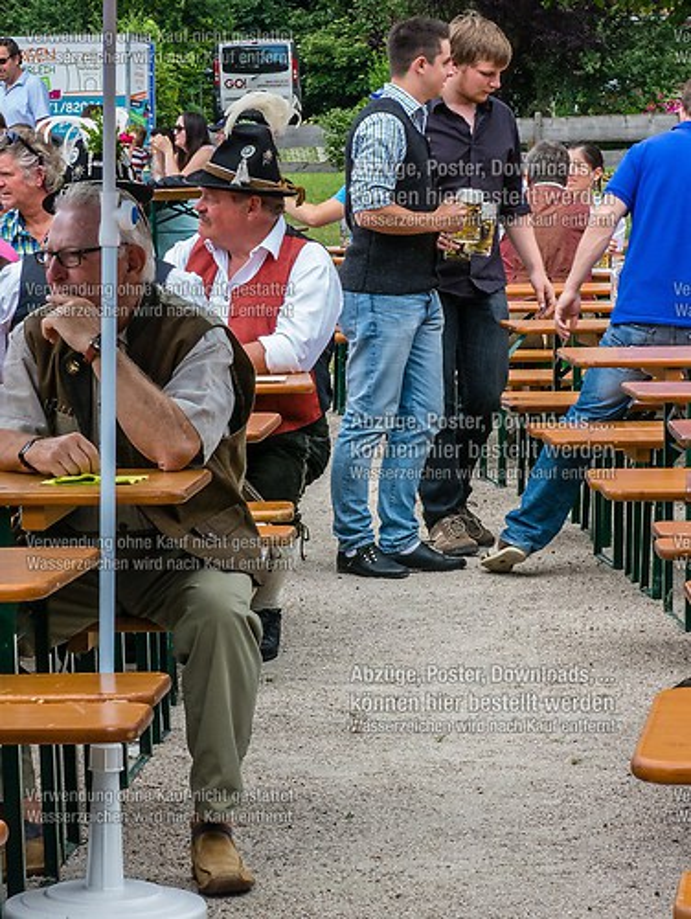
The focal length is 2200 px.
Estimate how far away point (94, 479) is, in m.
4.990
